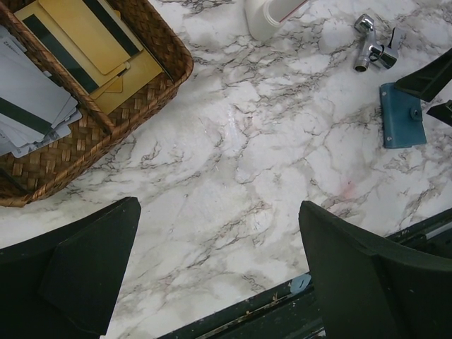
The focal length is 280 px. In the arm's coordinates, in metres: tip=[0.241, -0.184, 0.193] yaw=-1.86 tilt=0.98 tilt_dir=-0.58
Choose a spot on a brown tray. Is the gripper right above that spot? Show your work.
Brown tray: at (141, 98)
Where the gripper would land: (160, 196)
Gap right in the image ~ -0.023 m
Gap up in the image ~ 0.108 m
Image right, in the arm's axes = (cos(yaw), sin(yaw)) = (cos(-1.86), sin(-1.86)) = (-0.285, -0.958)
Image up, in the arm's axes = (-sin(yaw), cos(yaw)) = (0.958, -0.285)
Move = gap right * image right + gap up * image up = -0.023 * (-0.285, -0.958) + 0.108 * (0.958, -0.285) = (0.110, -0.009) m
Target = tip + move = (0.241, -0.184) + (0.110, -0.009) = (0.351, -0.193) m
Length of the move = sqrt(0.110**2 + (-0.009)**2) = 0.110 m
Lined up (within 0.02 m)? 0.110 >= 0.02, so no
